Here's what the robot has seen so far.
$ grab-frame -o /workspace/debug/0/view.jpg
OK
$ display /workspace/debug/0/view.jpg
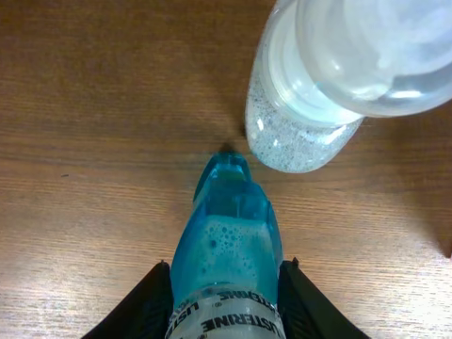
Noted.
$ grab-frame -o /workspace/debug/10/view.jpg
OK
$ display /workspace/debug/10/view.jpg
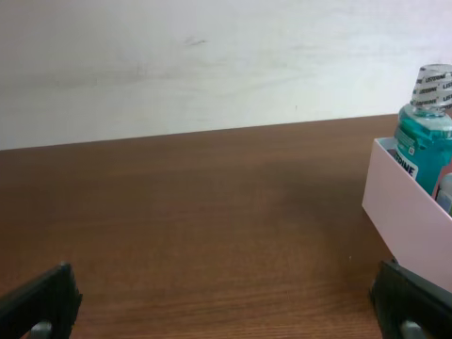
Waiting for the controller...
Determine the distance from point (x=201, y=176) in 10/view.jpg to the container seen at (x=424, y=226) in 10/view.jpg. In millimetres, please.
300 millimetres

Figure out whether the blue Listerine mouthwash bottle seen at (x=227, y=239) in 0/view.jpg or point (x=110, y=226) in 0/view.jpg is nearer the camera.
The blue Listerine mouthwash bottle seen at (x=227, y=239) in 0/view.jpg

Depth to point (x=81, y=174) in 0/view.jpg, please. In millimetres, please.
230 millimetres

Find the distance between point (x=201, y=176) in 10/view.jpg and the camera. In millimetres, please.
468 millimetres

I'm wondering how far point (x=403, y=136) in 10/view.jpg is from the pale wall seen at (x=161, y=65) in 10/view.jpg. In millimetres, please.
421 millimetres

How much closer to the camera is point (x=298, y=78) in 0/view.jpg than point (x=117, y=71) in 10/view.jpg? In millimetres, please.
467 millimetres

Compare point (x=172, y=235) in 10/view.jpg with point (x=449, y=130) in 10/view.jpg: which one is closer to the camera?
Point (x=449, y=130) in 10/view.jpg

